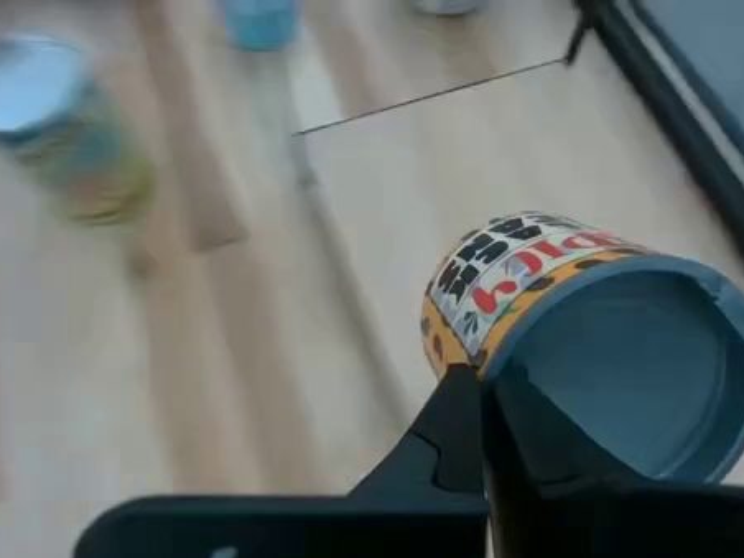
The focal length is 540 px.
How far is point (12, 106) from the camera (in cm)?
27.6
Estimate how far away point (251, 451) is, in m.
0.309
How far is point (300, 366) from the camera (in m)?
0.329
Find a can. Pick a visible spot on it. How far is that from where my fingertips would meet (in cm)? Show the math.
Where the fingertips would meet: pixel (468, 391), depth ~ 10.9 cm
Can: pixel (27, 99), depth ~ 27.7 cm
Ahead = object depth - fingertip depth = 27.7 - 10.9 = 16.8 cm
Right of the fingertips ~ -21.6 cm
Down from the fingertips ~ -12.4 cm
Straight-line distance = sqrt(ahead**2 + right**2 + down**2) = sqrt(16.8**2 + (-21.6)**2 + (-12.4)**2) = 30.0 cm
